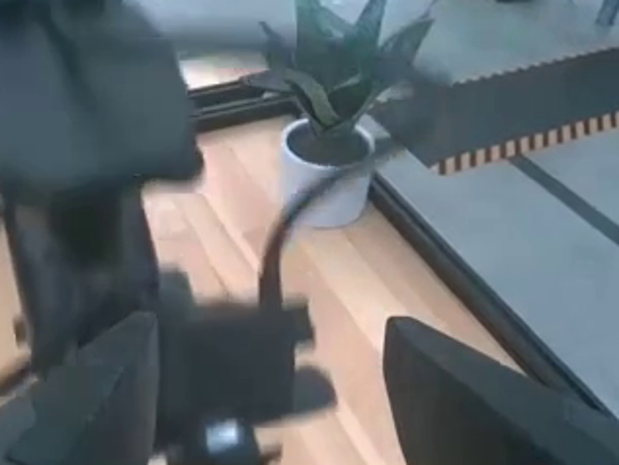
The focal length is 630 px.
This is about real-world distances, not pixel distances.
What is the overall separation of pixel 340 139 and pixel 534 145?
2025mm

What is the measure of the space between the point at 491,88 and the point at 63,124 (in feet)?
9.255

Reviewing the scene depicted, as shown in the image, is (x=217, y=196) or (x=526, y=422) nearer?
(x=526, y=422)

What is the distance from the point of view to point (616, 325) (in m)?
1.827

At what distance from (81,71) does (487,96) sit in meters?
2.738

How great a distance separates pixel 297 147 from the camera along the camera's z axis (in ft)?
2.145

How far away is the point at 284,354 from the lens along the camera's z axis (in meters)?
0.199

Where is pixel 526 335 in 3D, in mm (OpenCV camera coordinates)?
(175, 85, 551)

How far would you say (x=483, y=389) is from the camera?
0.263ft

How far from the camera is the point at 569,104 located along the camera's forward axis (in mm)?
2739

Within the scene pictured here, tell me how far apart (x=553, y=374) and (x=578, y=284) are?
5.000 feet

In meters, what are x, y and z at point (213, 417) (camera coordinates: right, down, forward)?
(-0.029, 0.055, 0.187)

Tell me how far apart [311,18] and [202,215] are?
224mm

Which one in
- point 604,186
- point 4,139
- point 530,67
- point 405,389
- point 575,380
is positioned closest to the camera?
point 405,389

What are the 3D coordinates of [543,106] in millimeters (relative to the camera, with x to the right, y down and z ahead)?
(924, -505, 2715)

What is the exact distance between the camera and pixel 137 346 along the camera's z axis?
88mm

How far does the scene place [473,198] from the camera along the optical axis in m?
2.214

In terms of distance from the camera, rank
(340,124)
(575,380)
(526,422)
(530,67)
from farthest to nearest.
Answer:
1. (530,67)
2. (340,124)
3. (575,380)
4. (526,422)

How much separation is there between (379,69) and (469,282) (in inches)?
8.06

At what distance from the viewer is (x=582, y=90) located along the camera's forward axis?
9.295 feet

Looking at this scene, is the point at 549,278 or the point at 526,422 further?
the point at 549,278

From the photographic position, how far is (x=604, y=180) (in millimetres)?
2344

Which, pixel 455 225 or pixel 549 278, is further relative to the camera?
pixel 455 225
